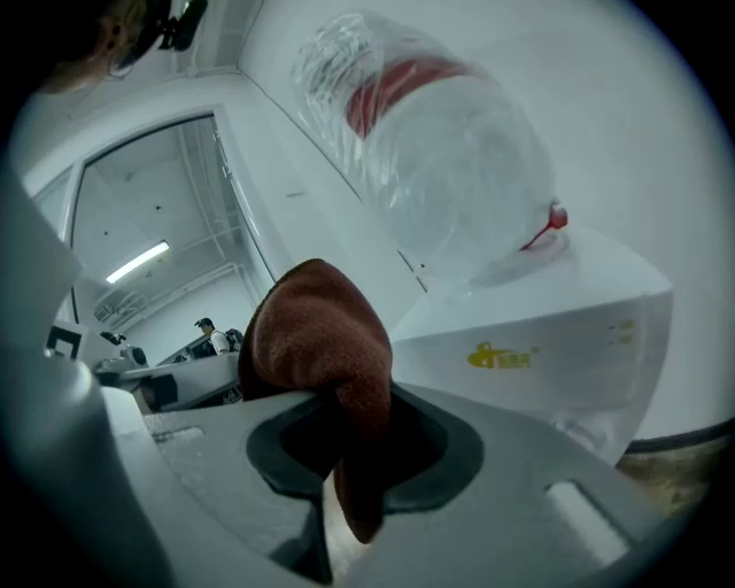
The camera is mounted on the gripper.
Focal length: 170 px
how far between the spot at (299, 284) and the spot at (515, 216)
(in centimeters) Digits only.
19.2

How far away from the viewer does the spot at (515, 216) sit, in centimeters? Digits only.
12.6

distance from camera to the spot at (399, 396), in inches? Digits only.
3.1

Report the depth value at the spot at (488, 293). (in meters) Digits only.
0.140

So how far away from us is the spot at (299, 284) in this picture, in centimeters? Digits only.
9.9

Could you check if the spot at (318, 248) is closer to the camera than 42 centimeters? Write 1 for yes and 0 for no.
0

